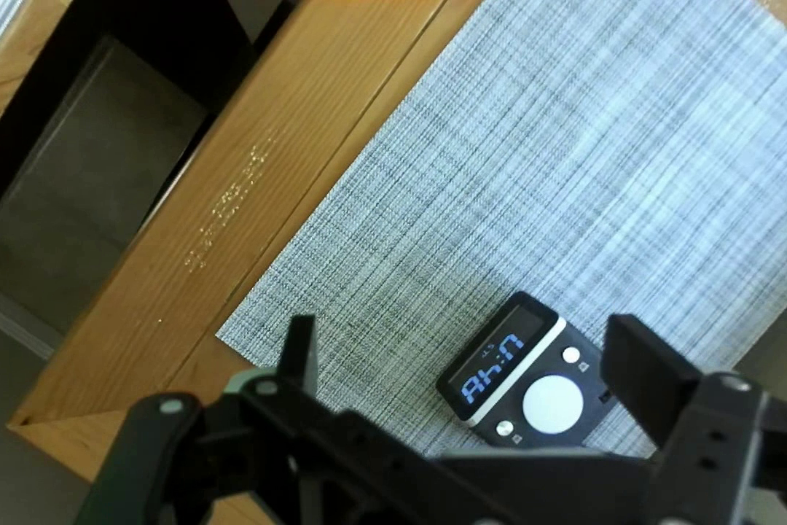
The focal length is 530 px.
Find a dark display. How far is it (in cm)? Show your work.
Location: (495, 358)
Edge pixels: (461, 395), (535, 315)
Apparent size = √((535 − 461)² + (395 − 315)²) = 109 px
True size ≈ 7.5 cm
Depth = focal length × true size / apparent size = 530 × 7.5 / 109 = 36.5 cm
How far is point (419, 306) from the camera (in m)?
0.406
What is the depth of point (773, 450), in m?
0.113
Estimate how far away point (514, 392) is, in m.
0.340
